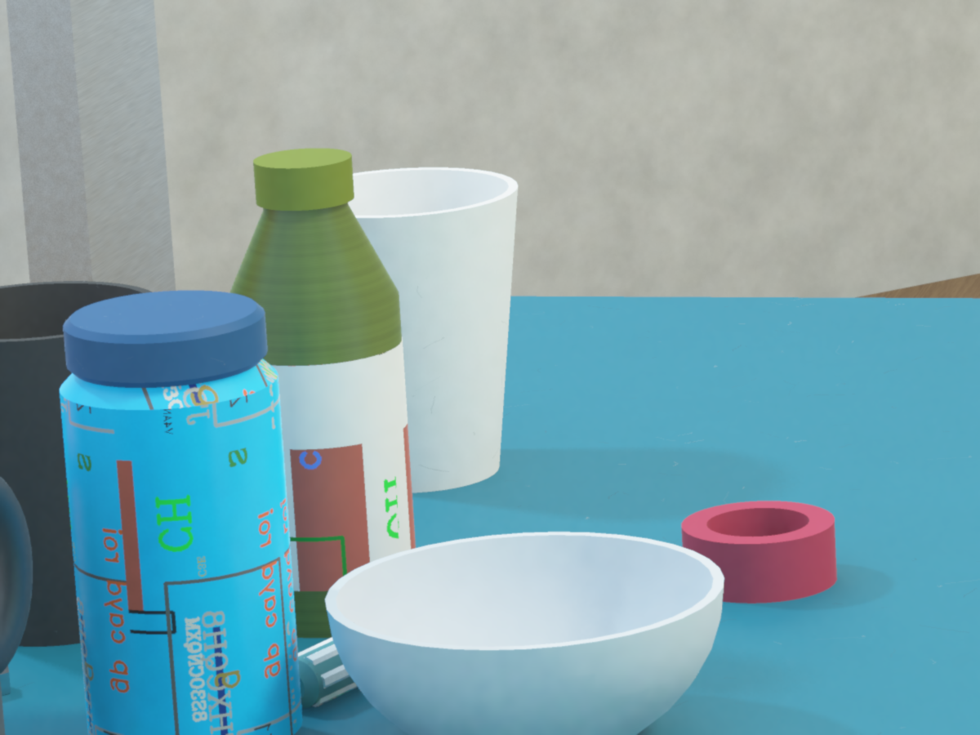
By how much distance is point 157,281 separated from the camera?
377.9 centimetres

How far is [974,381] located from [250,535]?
459 mm

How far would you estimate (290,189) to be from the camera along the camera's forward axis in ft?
4.50

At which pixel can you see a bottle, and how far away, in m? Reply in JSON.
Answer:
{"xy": [330, 373], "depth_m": 1.375}

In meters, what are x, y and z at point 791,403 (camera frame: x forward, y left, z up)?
(1.636, -0.108, -0.013)

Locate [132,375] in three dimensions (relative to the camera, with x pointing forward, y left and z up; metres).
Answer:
(1.246, 0.097, -0.002)

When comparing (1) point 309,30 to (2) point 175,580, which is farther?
(1) point 309,30

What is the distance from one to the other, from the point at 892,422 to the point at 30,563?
15.66 inches

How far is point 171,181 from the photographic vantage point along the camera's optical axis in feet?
13.76

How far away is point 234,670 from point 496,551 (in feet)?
0.34

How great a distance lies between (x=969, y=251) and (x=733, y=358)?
2.98m

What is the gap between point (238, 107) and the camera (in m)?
4.21

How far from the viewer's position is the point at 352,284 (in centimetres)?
137.6

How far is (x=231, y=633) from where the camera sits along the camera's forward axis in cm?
126.4

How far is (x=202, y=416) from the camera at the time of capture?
1.25 m

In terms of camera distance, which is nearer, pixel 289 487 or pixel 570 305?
pixel 289 487

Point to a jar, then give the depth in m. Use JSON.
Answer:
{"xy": [180, 518], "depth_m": 1.252}

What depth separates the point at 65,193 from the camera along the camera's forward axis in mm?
3618

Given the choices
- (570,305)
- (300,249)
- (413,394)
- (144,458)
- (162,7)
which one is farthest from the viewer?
(162,7)
